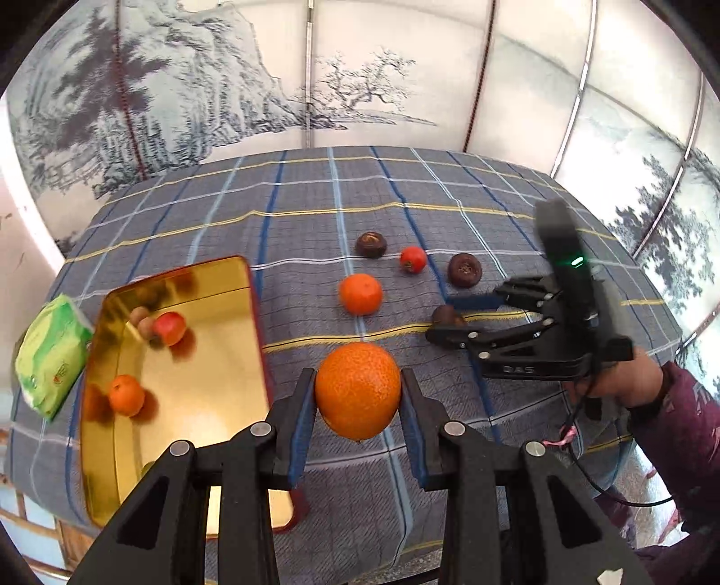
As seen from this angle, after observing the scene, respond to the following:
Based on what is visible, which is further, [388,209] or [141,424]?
[388,209]

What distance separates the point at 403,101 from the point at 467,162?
0.26 metres

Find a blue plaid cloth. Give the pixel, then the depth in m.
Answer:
(315, 189), 0.431 m

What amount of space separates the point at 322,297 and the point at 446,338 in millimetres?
132

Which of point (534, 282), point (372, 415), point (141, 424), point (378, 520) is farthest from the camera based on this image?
point (534, 282)

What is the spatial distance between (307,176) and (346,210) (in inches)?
5.66

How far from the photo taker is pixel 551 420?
0.677 feet

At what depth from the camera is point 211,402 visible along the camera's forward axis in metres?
0.20

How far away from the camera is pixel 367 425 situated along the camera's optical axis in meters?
0.10

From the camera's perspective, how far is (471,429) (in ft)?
0.24

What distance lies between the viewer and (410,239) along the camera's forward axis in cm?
35.7

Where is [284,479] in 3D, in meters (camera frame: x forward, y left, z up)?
(0.061, 0.019, -0.046)

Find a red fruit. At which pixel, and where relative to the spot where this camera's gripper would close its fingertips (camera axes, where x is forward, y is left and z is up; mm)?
[170, 328], offset (86, 176, 14)

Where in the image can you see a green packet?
[51, 351]

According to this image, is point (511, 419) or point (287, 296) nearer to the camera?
point (511, 419)

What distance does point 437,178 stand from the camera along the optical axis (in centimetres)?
50.1

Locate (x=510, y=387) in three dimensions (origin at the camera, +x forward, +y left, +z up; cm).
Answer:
(23.0, -14.6, -7.8)

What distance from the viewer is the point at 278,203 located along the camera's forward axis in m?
0.40

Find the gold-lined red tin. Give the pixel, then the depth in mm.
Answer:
[198, 287], 257 mm

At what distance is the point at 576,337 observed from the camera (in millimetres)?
142

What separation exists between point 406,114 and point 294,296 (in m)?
0.68
